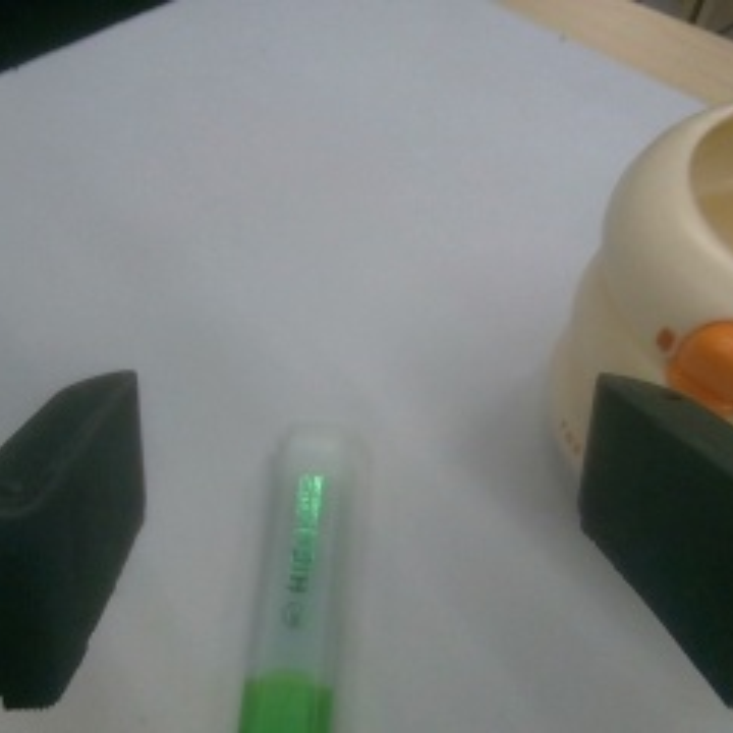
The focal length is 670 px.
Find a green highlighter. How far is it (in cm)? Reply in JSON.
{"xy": [291, 603], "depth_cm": 18.7}
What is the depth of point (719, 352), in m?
0.134
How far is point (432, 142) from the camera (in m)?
0.323
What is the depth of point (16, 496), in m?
0.067
